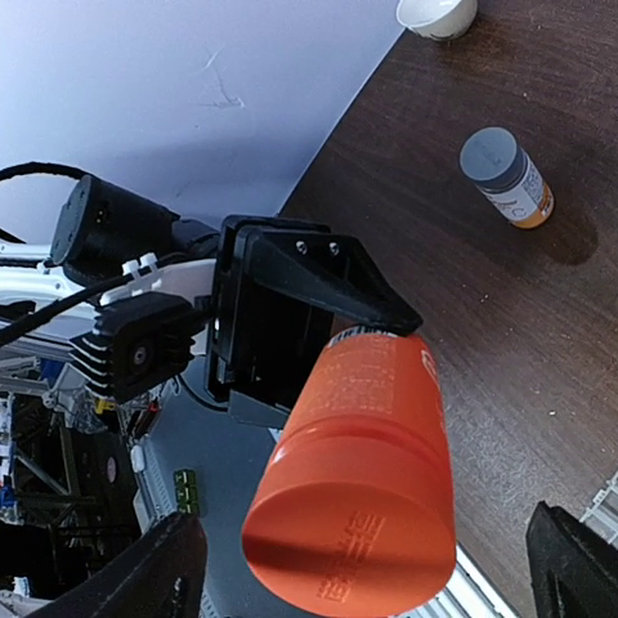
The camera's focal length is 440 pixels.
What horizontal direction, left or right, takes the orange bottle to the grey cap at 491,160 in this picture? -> right
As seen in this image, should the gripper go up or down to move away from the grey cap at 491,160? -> down
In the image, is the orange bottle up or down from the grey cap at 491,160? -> down
